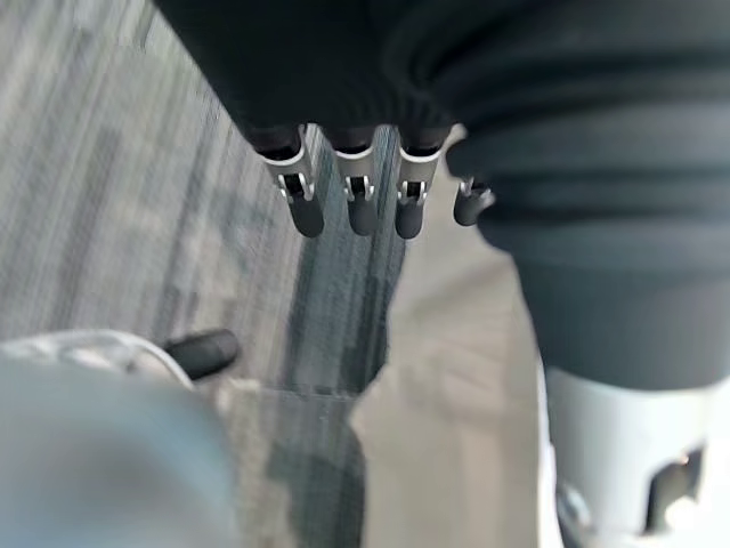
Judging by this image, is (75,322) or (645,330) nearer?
(645,330)

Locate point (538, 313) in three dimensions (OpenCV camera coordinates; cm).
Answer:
(3.1, 0.5, 6.6)

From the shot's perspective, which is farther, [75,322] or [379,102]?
[75,322]

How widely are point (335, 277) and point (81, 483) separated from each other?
516mm

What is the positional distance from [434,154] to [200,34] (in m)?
0.087

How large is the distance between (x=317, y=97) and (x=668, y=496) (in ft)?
0.346

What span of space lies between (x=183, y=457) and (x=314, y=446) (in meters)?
0.485

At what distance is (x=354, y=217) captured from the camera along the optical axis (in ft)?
0.587

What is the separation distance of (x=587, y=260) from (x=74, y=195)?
64.8cm

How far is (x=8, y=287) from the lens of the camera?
455mm

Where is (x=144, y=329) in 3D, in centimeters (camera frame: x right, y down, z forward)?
(-34.2, 6.6, 51.4)

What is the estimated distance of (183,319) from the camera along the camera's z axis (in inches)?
21.06

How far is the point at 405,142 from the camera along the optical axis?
124 mm

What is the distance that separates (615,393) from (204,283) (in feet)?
1.908

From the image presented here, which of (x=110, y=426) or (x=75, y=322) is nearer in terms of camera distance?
(x=110, y=426)

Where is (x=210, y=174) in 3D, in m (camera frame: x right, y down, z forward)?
(-0.269, -0.181, 0.567)

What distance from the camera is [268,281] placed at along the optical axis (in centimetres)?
59.1

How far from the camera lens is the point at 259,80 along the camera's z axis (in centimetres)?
7.1

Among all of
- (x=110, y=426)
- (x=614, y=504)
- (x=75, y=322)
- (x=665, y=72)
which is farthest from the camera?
(x=75, y=322)

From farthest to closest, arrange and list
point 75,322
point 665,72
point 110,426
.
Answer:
point 75,322, point 110,426, point 665,72

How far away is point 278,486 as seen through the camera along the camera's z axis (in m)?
0.573

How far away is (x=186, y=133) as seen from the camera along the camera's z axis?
55.7 cm

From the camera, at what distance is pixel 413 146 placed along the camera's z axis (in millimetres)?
125
